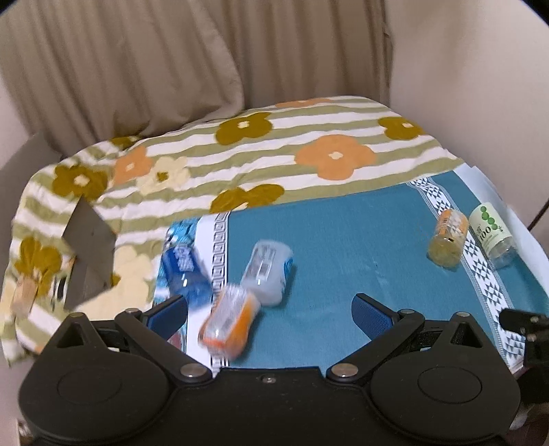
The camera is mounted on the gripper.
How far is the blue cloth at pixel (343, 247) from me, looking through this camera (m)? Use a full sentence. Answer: The distance from the camera to the blue cloth at pixel (343, 247) is 0.401m.
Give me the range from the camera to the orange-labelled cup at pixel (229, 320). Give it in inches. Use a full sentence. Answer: In this image, the depth of the orange-labelled cup at pixel (229, 320) is roughly 11.5in.
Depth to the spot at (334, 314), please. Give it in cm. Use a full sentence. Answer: Along the camera's viewing axis, the spot at (334, 314) is 33.3cm out.
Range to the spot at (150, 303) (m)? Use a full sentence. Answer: The camera sees the spot at (150, 303) at a depth of 0.596m.
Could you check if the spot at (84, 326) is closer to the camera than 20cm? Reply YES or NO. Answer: YES
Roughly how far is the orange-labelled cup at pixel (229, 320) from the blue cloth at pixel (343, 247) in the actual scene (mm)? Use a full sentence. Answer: The distance separating the orange-labelled cup at pixel (229, 320) and the blue cloth at pixel (343, 247) is roughly 217mm.
